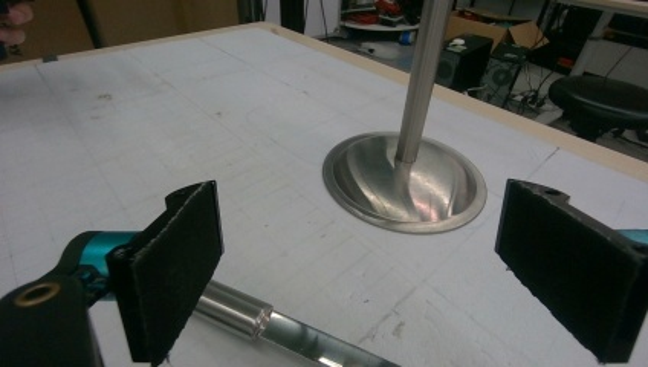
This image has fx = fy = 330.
<question>How far off is the handle at column 236, row 311 from whoever took this picture, in centimetres? Reply in plain English.</question>
<answer>From the lens, the handle at column 236, row 311 is about 18.2 cm away.</answer>
<question>What's the distance from my viewpoint to point column 127, row 25, in centimetres? Reply in plain English.</question>
<answer>The estimated depth of point column 127, row 25 from the camera is 166.9 cm.</answer>
<question>I'm trying to tell which is farther from the camera, point column 37, row 240 or point column 178, row 26. Reply in plain English.</question>
<answer>Comparing point column 37, row 240 with point column 178, row 26, the object at greater depth is point column 178, row 26.</answer>
<question>What is the depth value of point column 506, row 48, in centimetres? Reply in plain English.</question>
<answer>The depth of point column 506, row 48 is 166.9 cm.</answer>
<question>distance from camera to point column 421, row 312, in centimetres? Reply in plain English.</question>
<answer>The z-distance from the camera to point column 421, row 312 is 20.1 cm.</answer>
<question>Work out how far point column 570, row 66 is from the camera's viewpoint. (Unit: centimetres) Reply in plain English.</question>
<answer>From the viewpoint of this photo, point column 570, row 66 is 223.6 cm away.</answer>
<question>From where this photo was taken, how far away is point column 155, row 285, in centimetres? Reply in plain English.</question>
<answer>Point column 155, row 285 sits 6.6 cm from the camera.</answer>
